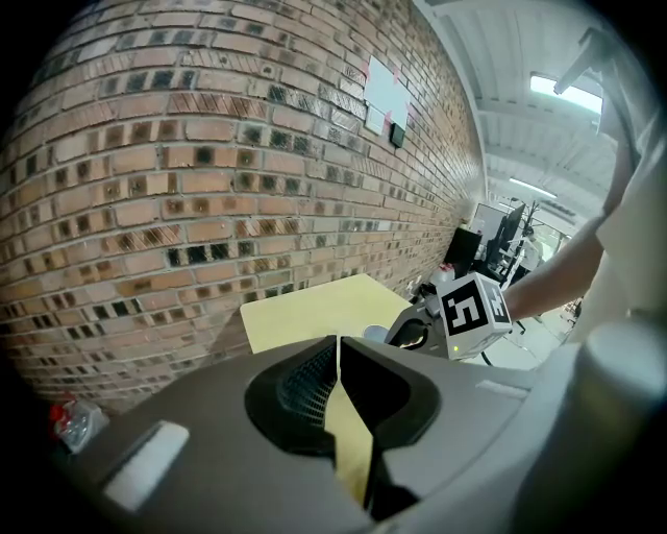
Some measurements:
Checking: how far is the point at (283,320) from my camera right now? Report lengths in centimetres. Roughly is fine. about 45 cm
which one is more distant the point at (228,281) or the point at (365,168) the point at (365,168)
Which is nearer in depth, the point at (327,276) or the point at (436,237)? the point at (327,276)
Estimate depth: the point at (265,234). Report lengths in centimetres. Roughly is fine. about 43 cm
Range to the point at (203,306)? Report lengths in centimetres. Roughly is fine. about 39 cm
